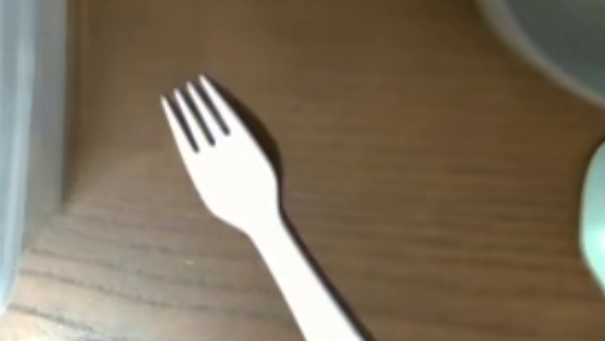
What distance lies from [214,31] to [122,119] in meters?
0.045

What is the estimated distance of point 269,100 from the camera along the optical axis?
255 mm

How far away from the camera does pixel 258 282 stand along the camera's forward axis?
260 millimetres

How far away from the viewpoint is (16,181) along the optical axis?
0.516ft

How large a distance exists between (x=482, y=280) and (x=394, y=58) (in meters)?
0.083

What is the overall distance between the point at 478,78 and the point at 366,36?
0.040 meters

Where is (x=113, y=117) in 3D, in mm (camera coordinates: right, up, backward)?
(-68, 19, -250)

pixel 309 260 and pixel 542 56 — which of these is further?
pixel 309 260

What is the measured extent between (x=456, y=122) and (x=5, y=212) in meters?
0.161

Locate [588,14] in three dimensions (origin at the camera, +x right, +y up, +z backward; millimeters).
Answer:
(92, 52, -262)

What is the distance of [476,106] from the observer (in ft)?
0.859

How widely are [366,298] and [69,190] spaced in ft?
0.371

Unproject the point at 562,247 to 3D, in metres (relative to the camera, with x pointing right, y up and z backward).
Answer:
(0.086, -0.026, -0.269)

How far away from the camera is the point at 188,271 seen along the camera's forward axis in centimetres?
25.8

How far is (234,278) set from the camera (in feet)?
0.851

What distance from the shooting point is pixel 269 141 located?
0.841 feet

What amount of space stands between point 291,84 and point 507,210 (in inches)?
3.35

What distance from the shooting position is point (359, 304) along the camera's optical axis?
265 mm

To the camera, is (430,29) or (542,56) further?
(430,29)

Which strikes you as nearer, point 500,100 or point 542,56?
point 542,56

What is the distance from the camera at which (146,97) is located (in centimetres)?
25.1
